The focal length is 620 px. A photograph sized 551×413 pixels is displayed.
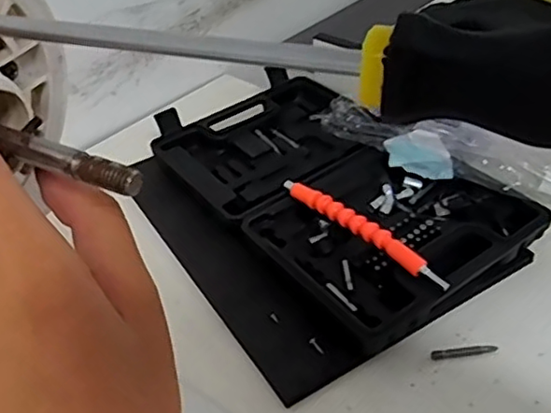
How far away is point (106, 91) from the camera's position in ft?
2.35

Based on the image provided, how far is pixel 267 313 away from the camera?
0.50 metres

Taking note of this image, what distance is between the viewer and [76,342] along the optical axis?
148 mm

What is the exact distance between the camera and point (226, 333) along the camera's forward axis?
496 mm

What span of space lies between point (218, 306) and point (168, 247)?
0.09 metres

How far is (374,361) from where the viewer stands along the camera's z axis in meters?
0.47

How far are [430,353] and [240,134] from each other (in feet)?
1.00

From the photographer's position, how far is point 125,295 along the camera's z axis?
175mm

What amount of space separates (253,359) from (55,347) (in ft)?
1.12

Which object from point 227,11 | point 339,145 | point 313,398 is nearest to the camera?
point 313,398

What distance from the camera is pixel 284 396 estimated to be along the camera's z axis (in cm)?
45.0

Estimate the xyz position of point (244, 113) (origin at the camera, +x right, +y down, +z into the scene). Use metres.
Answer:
(-0.037, -0.109, 0.720)

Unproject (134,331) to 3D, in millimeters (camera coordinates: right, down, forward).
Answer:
(-39, 34, 171)

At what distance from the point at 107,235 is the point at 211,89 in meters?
0.64

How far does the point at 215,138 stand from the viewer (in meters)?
0.66

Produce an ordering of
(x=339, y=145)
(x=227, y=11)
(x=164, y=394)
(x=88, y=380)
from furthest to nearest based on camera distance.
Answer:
(x=227, y=11)
(x=339, y=145)
(x=164, y=394)
(x=88, y=380)

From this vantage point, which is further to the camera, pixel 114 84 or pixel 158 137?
pixel 114 84

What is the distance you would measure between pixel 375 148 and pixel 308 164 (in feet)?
0.23

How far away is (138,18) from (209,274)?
32.2cm

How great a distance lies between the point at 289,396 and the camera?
44.9 cm

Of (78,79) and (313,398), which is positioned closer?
(313,398)

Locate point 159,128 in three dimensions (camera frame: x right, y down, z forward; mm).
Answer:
(-124, -83, 653)
